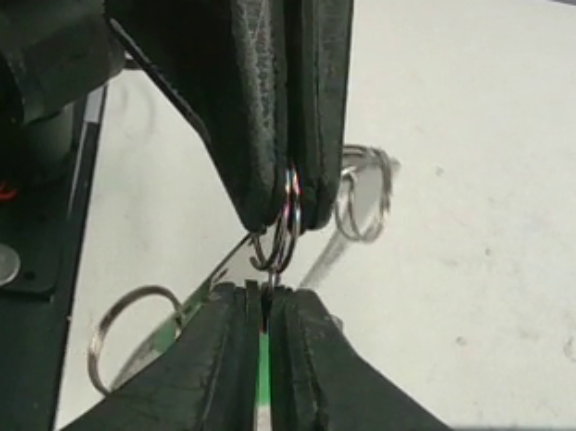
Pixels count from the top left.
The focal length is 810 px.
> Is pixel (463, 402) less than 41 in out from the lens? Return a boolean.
True
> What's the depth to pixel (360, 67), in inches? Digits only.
24.8
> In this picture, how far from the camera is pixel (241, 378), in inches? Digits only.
4.6
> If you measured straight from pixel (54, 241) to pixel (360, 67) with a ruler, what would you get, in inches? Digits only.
11.1
